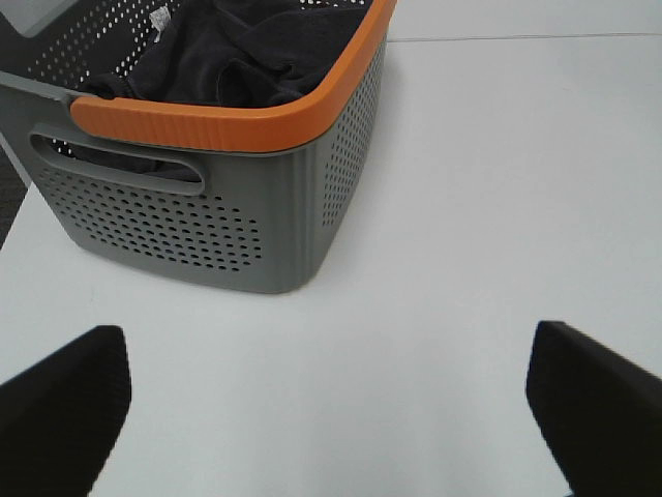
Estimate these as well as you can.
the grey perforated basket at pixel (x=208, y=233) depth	36.5 centimetres
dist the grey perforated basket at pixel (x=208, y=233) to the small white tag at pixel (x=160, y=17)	28.0 centimetres
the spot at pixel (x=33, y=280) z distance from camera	43.7 centimetres
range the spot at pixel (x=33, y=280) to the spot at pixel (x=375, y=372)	29.7 centimetres
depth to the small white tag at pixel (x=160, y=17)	52.2 centimetres
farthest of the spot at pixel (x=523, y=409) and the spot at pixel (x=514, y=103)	the spot at pixel (x=514, y=103)
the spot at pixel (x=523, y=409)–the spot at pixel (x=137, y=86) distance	41.3 centimetres
